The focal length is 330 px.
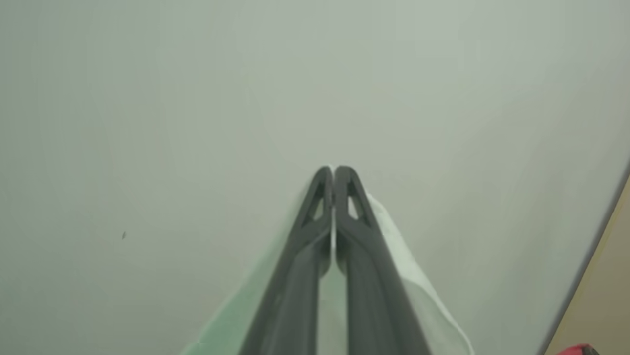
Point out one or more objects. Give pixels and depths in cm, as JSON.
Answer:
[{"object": "pale wall", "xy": [167, 79], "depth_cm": 40.5}]

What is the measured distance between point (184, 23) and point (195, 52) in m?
0.036

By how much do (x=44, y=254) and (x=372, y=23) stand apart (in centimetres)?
49.8

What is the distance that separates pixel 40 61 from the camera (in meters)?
0.351

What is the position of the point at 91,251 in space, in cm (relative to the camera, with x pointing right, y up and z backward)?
(-28.3, -9.4, -41.5)

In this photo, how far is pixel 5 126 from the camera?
1.144 feet

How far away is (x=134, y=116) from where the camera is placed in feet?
1.324

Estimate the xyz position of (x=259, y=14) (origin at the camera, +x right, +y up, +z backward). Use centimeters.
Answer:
(-7.0, 20.3, -39.9)

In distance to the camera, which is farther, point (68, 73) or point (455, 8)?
point (455, 8)

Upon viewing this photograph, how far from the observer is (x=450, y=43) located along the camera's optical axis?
45.6 centimetres

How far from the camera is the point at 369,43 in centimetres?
42.3

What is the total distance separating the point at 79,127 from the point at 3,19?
0.424ft

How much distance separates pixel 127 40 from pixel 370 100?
1.019 ft

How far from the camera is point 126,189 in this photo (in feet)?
1.368

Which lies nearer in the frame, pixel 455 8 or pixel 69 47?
pixel 69 47

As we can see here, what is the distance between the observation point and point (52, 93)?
36.3cm

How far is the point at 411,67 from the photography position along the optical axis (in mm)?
446

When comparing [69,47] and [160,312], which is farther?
[160,312]
